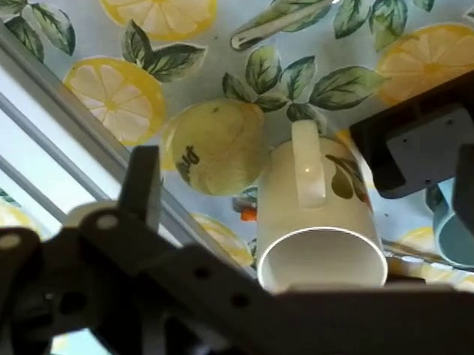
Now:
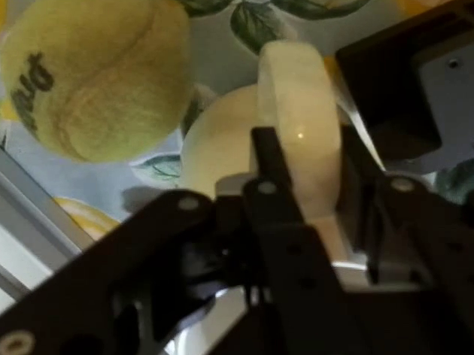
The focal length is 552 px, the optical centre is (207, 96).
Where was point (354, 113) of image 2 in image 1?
[362, 162]
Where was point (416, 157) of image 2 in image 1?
[392, 189]
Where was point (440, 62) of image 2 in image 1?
[398, 139]
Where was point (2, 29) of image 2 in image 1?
[163, 123]
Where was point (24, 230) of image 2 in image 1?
[176, 231]
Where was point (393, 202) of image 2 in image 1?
on the gripper
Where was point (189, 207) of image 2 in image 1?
on the gripper
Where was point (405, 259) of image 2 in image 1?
on the gripper
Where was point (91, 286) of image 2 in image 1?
on the gripper
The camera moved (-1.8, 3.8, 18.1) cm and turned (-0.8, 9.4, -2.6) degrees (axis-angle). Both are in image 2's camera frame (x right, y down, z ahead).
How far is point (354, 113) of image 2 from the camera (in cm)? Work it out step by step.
Same point in image 1: (362, 162)
Lens distortion: small
Without the rotation = (362, 162) rotated by (0.8, -9.4, 2.6) degrees = (265, 157)
Disparity in x = 265 - 354 = -89 px
Pixels from centre = 265 - 207 = 58 px
Depth = (focal length * move right - pixels from centre * move ahead) / disparity = (552 * (-1.8) - 58 * 18.1) / (-89) = (-993.6 - 1049.8) / (-89) = -2043.4 / (-89) = 23.0 cm
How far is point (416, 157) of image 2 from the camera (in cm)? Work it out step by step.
Same point in image 1: (392, 189)
Lens distortion: small
Without the rotation = (392, 189) rotated by (0.8, -9.4, 2.6) degrees = (291, 184)
Disparity in x = 291 - 416 = -125 px
Pixels from centre = 291 - 207 = 84 px
Depth = (focal length * move right - pixels from centre * move ahead) / disparity = (552 * (-1.8) - 84 * 18.1) / (-125) = (-993.6 - 1520.4) / (-125) = -2514 / (-125) = 20.1 cm
